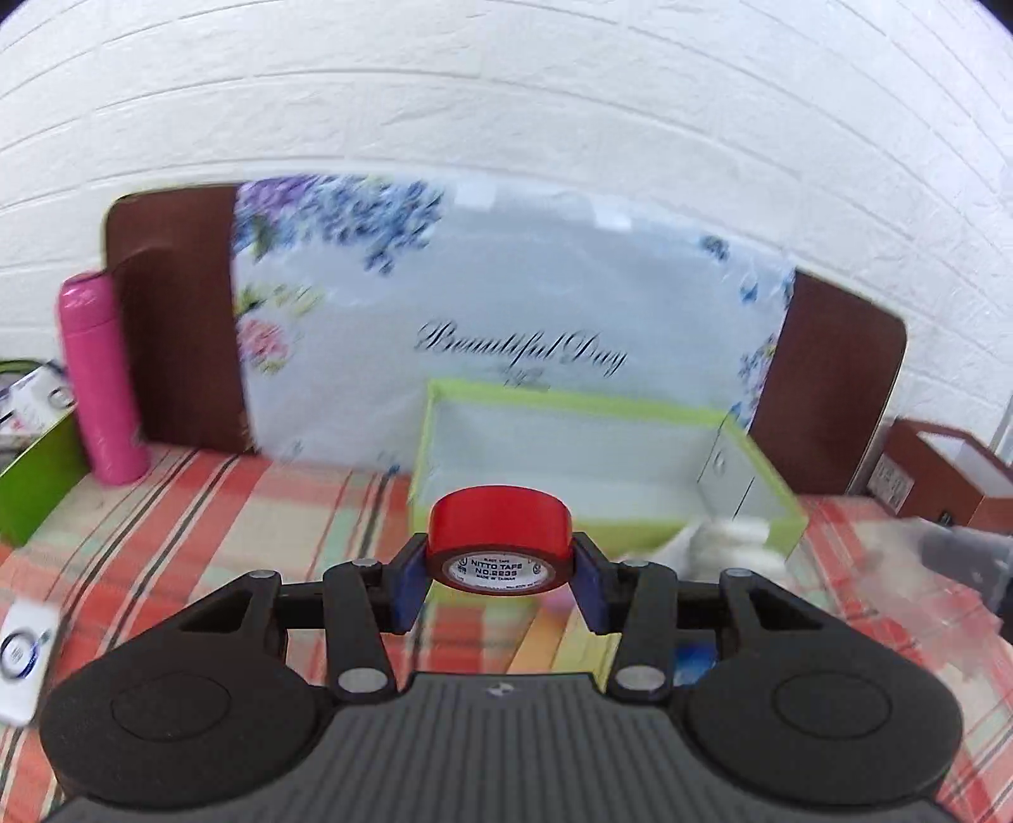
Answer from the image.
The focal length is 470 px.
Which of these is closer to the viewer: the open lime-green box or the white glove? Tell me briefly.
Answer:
The white glove.
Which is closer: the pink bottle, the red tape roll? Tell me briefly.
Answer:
Should be the red tape roll.
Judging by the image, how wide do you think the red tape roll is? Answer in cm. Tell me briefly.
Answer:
4.2 centimetres, roughly.
